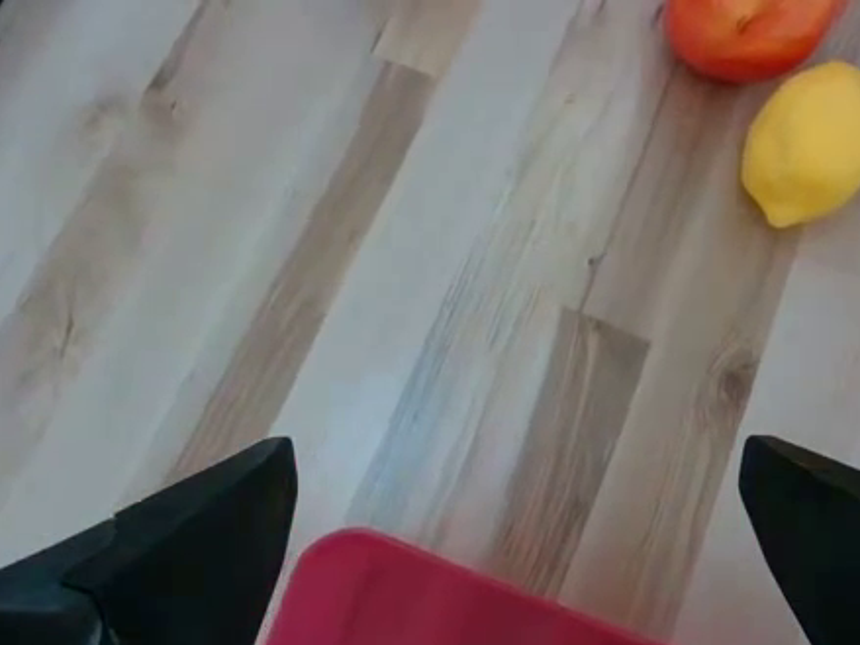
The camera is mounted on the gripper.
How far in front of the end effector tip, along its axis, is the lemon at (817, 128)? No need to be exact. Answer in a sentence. The forward distance from the fingertips along the gripper's axis to the lemon at (817, 128) is 16 centimetres.
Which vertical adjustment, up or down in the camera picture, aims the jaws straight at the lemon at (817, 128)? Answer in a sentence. To aim directly at the lemon at (817, 128), the end effector must shift, in its own camera frame, up.
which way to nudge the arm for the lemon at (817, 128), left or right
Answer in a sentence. To center on the lemon at (817, 128), the arm must translate right.
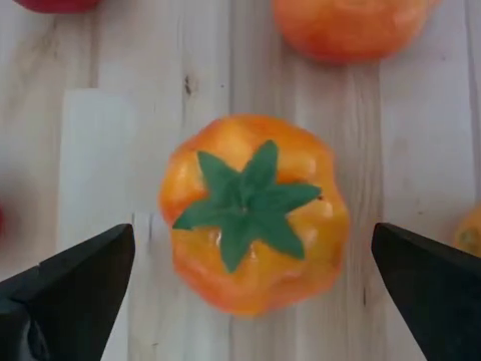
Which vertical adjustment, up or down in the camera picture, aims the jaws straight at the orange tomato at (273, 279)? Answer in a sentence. To aim directly at the orange tomato at (273, 279), the end effector must shift, in its own camera frame, down.
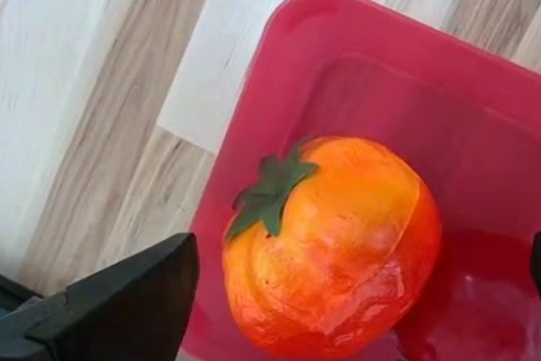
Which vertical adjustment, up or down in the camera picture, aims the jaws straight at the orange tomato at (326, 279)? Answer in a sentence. To aim directly at the orange tomato at (326, 279), the end effector must shift, in its own camera frame, down.
